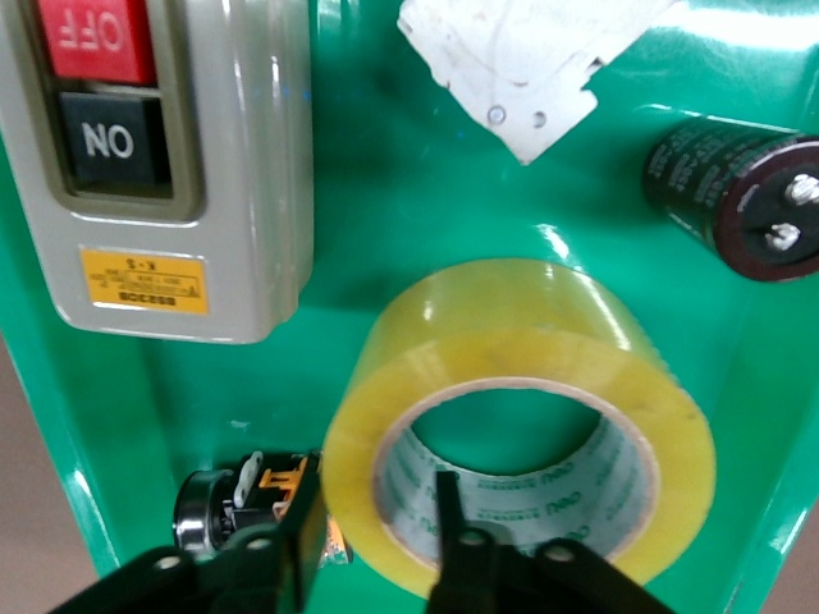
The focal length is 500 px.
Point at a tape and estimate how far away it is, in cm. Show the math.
Location: (484, 325)
Opposite edges: (327, 435), (700, 413)
Span in pixels = sqrt((700 - 327)^2 + (435 - 413)^2) = 374 px
True span: about 9.3 cm
Distance = focal length * true span / span in pixels = 500 * 9.3 / 374 = 12.4 cm
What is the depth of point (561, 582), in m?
0.099
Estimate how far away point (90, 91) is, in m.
0.100
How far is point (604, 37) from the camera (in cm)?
10.1
